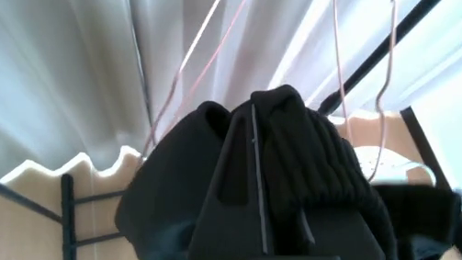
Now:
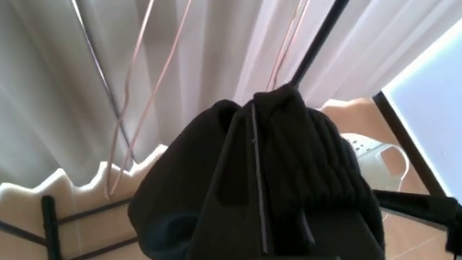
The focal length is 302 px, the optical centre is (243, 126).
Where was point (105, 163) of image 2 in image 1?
[126, 150]
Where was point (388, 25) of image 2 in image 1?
[434, 40]
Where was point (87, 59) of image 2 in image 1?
[127, 47]
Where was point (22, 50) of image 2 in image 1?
[65, 32]
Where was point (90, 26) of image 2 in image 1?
[135, 14]
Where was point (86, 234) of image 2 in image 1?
[101, 218]
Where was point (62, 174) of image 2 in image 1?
[84, 158]
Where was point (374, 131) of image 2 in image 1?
[400, 147]
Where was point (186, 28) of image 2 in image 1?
[229, 24]
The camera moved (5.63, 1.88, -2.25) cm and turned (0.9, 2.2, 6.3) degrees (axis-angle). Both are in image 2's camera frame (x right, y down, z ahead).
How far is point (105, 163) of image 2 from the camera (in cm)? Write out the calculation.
Same point in image 1: (126, 150)
Lens distortion: small
Corrected for the turn = (126, 150) rotated by (-0.9, -2.2, -6.3) degrees = (116, 169)
Disparity in x = 116 - 105 = 11 px
Pixels from centre = 116 - 243 = -127 px
Depth = (focal length × move right - pixels from centre × move ahead) / disparity = (302 × 5.63 - (-127) × (-2.25)) / 11 = (1700.26 - 285.75) / 11 = 1414.51 / 11 = 128.6 cm
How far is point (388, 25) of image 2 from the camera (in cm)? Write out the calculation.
Same point in image 1: (434, 40)
Lens distortion: small
Corrected for the turn = (434, 40) rotated by (-0.9, -2.2, -6.3) degrees = (407, 28)
Disparity in x = 407 - 388 = 19 px
Pixels from centre = 407 - 243 = 164 px
Depth = (focal length × move right - pixels from centre × move ahead) / disparity = (302 × 5.63 - 164 × (-2.25)) / 19 = (1700.26 - (-369)) / 19 = 2069.26 / 19 = 108.9 cm
